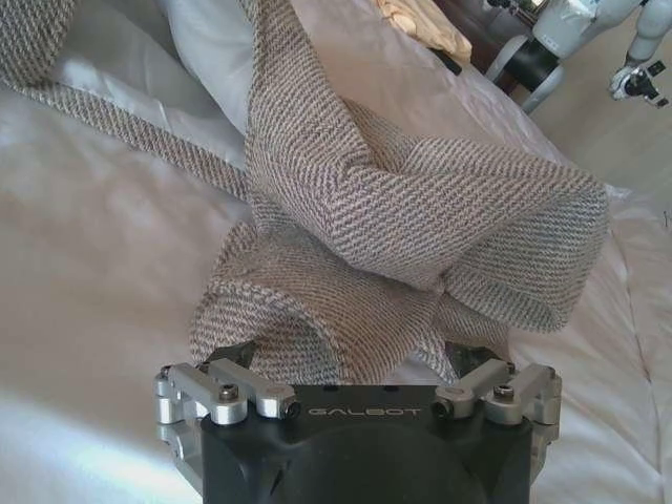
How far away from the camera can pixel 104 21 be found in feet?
1.014

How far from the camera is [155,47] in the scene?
1.085ft
